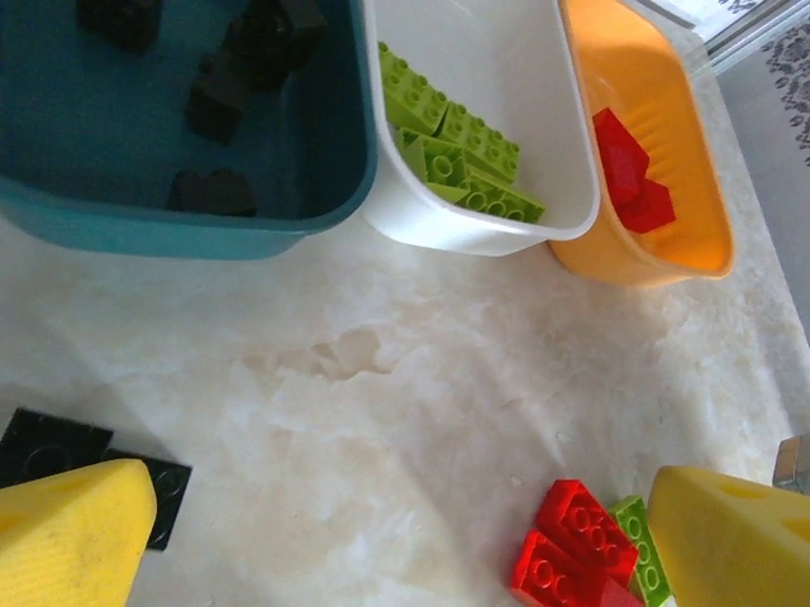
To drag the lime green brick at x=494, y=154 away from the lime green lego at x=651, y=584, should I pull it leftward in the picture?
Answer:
Yes
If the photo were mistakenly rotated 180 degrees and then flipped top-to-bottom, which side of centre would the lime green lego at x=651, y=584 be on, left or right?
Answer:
Left
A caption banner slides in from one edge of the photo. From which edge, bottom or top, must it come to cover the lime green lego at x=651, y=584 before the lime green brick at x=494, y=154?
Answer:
Bottom
